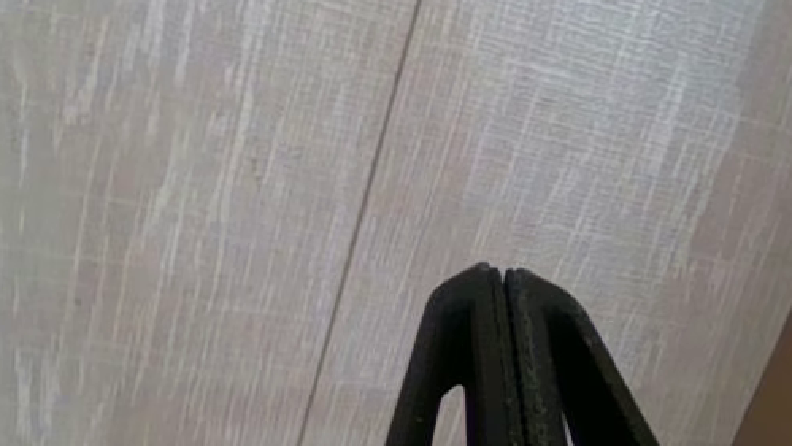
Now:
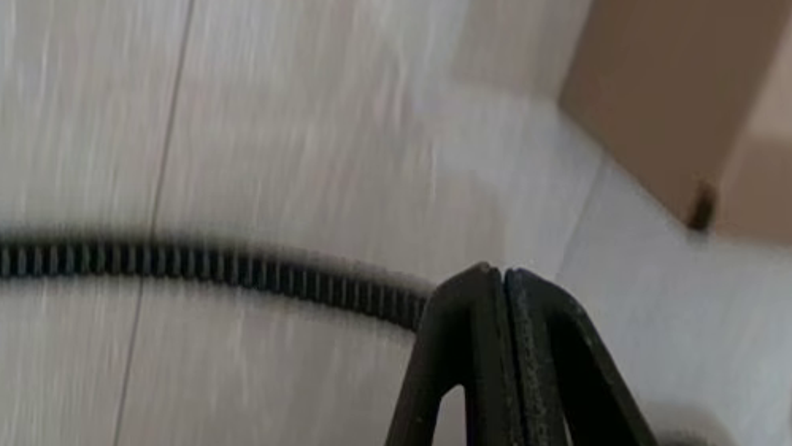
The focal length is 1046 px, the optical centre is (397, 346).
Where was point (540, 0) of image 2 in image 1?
[684, 423]
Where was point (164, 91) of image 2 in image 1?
out of view
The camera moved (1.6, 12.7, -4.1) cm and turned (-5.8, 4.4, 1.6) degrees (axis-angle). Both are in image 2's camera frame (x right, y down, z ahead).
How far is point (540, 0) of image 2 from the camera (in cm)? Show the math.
Match in image 1: (684, 423)
Lens distortion: small
Without the rotation = (684, 423) rotated by (5.8, -4.4, -1.6) degrees = (599, 310)
Parallax in y = 310 − 0 = 310 px
Pixels from centre = 310 − 346 = -36 px
Depth = (focal length × move down − pixels from centre × move ahead) ÷ parallax = (1046 × 12.7 − (-36) × (-4.1)) ÷ 310 = (13284.2 − 147.6) ÷ 310 = 13136.6 ÷ 310 = 42.4 cm
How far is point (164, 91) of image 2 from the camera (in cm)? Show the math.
Match in image 1: out of view, so can't triangulate
Depth ≈ 40.0 cm
